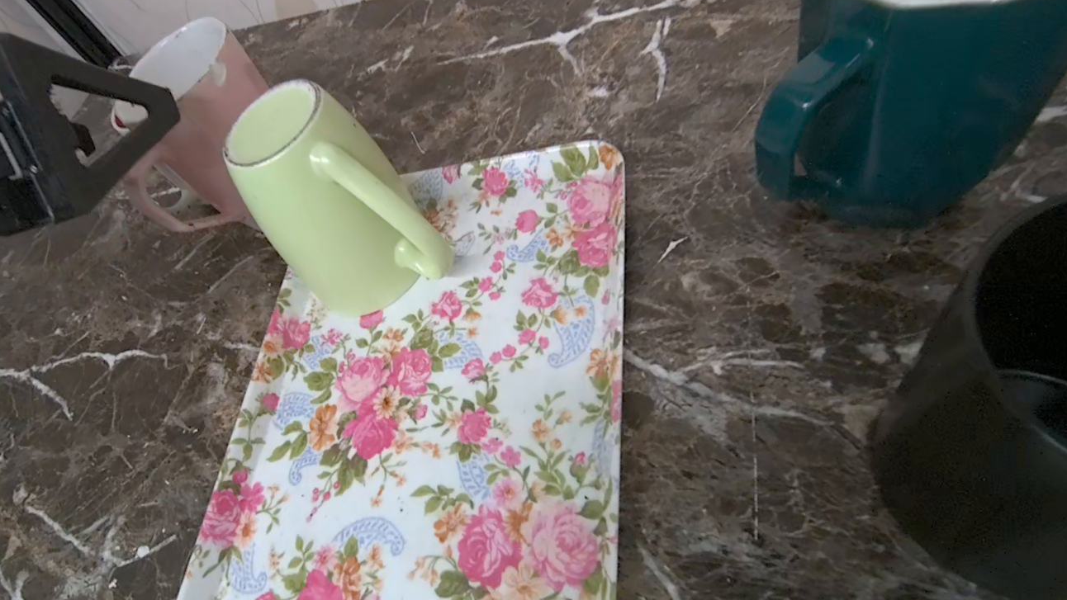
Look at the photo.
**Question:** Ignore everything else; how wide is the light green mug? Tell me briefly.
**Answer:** 7.3 centimeters or so.

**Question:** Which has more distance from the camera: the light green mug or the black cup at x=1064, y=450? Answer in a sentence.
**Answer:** I think the light green mug.

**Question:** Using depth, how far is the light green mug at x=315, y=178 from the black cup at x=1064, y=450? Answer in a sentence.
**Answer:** They're about 26.4 centimeters apart.

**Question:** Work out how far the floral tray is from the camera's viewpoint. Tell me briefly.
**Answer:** 25.7 centimeters.

